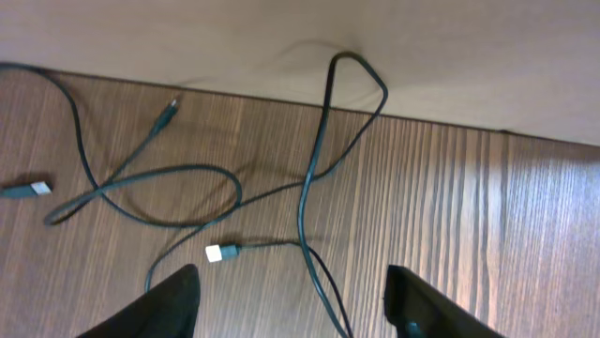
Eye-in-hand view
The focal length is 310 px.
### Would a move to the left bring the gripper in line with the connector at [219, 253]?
yes

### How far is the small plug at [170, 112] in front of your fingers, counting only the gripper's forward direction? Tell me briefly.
The small plug at [170, 112] is 0.222 meters ahead.

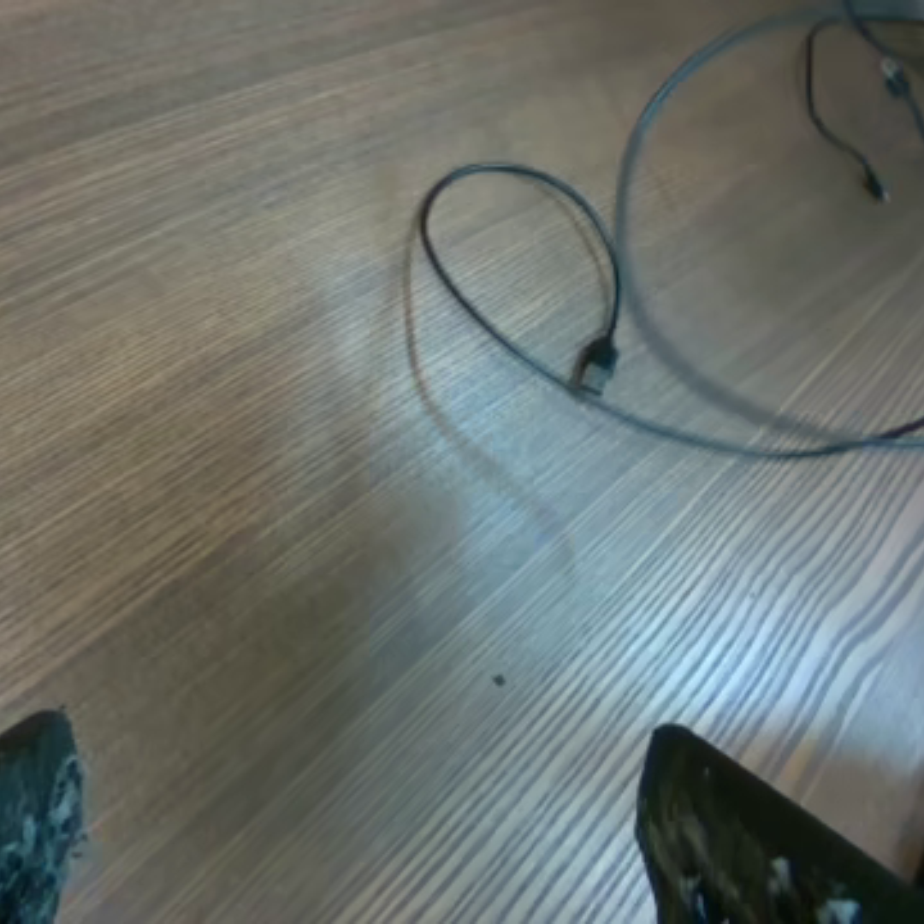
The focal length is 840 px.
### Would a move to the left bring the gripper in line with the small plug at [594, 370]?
no

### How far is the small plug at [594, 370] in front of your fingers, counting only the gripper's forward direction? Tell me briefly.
The small plug at [594, 370] is 0.318 meters ahead.

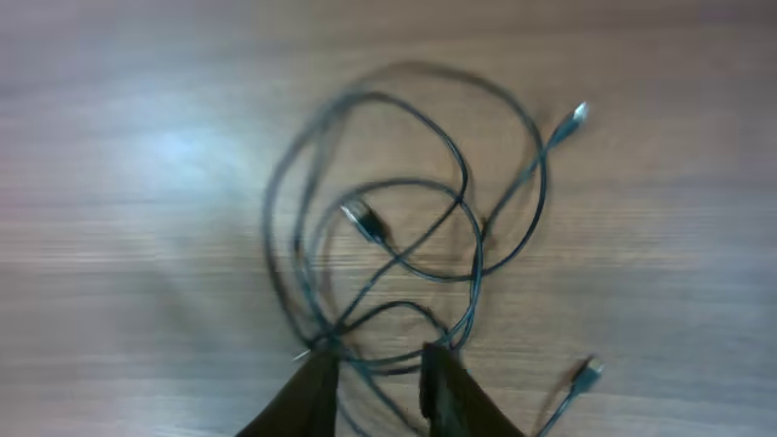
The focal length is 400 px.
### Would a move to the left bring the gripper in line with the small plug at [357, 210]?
yes

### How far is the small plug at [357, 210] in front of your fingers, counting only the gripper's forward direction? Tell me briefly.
The small plug at [357, 210] is 0.180 meters ahead.

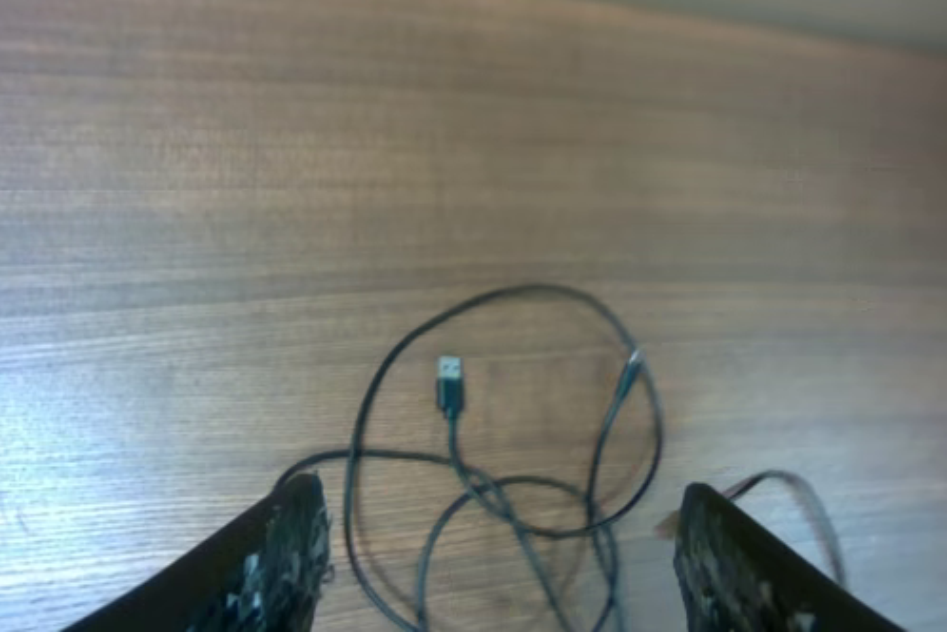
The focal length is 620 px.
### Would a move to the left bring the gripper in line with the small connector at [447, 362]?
yes

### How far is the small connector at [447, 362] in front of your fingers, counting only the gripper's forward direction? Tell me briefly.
The small connector at [447, 362] is 0.224 meters ahead.

